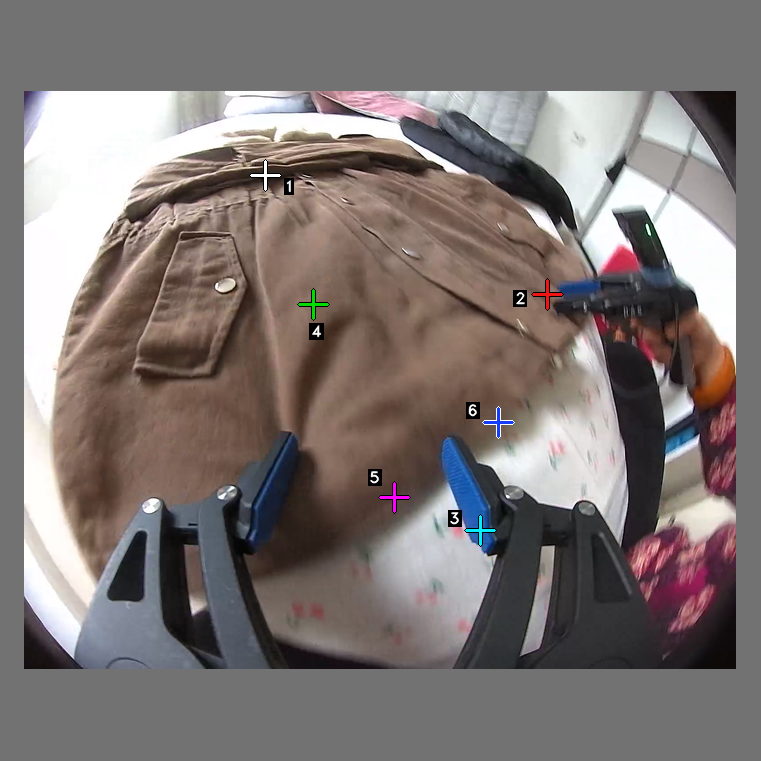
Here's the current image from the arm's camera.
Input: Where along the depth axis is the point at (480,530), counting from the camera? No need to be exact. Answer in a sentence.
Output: The point at (480,530) sits about 7 cm away.
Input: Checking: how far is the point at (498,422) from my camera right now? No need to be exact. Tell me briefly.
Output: Close to 15 cm.
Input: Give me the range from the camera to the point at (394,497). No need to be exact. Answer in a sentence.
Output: That's 12 cm.
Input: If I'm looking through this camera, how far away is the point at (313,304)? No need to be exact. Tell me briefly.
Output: 17 cm, roughly.
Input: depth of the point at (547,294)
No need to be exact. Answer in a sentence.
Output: It's about 23 cm away.
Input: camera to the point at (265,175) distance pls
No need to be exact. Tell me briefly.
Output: 26 cm from the camera.
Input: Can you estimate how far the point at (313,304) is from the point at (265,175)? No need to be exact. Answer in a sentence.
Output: I'd say 25 cm.
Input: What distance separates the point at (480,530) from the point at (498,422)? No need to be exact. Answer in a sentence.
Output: It comes to 10 cm.
